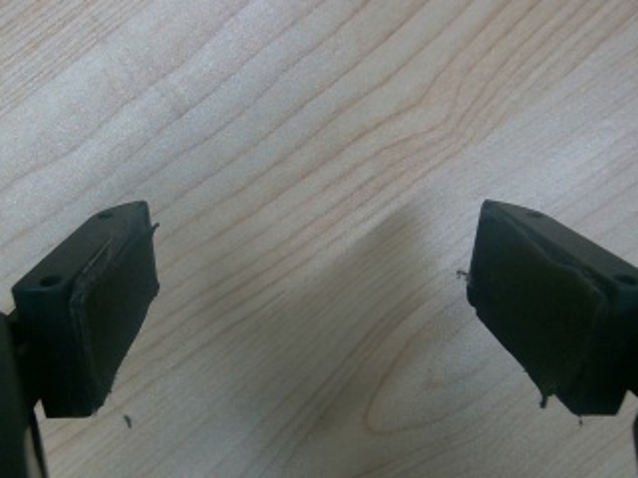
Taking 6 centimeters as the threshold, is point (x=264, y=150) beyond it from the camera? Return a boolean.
true
